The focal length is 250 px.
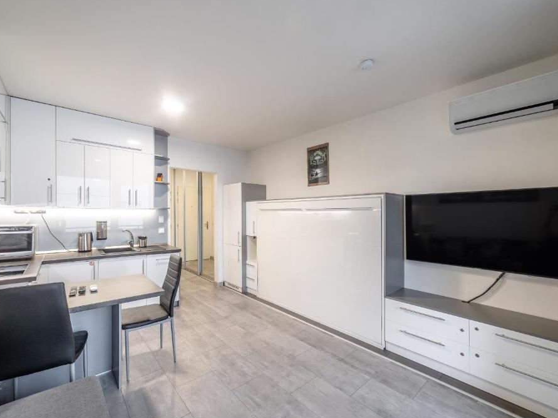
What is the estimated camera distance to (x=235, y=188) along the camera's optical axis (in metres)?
4.66

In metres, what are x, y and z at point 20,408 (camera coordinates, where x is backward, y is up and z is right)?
(-1.03, -0.85, -1.10)

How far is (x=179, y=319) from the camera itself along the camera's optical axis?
3.38 metres

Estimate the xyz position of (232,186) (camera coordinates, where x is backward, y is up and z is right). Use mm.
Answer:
(-4750, 423, -901)

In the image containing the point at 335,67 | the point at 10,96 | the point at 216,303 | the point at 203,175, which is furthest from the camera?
the point at 203,175

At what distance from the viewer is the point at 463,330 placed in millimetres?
2185

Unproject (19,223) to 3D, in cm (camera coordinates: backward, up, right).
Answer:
(-301, -18, -322)

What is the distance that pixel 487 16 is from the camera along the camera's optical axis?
170cm

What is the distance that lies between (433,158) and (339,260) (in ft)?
4.99

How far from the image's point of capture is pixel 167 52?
2.01 m

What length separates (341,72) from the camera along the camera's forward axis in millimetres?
2340

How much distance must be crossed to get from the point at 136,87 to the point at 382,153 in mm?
2901

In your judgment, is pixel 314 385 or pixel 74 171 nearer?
pixel 314 385

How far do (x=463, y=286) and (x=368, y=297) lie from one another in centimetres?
89

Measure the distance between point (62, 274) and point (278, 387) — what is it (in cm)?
279

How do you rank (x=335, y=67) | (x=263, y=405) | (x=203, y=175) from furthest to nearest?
(x=203, y=175)
(x=335, y=67)
(x=263, y=405)

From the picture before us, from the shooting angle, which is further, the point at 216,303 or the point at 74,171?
the point at 216,303

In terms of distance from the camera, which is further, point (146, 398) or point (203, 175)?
point (203, 175)

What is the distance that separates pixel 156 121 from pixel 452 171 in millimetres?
3751

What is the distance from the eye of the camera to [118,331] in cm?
207

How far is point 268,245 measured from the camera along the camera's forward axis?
4.04 meters

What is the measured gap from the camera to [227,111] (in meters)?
3.19

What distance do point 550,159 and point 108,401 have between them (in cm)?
402
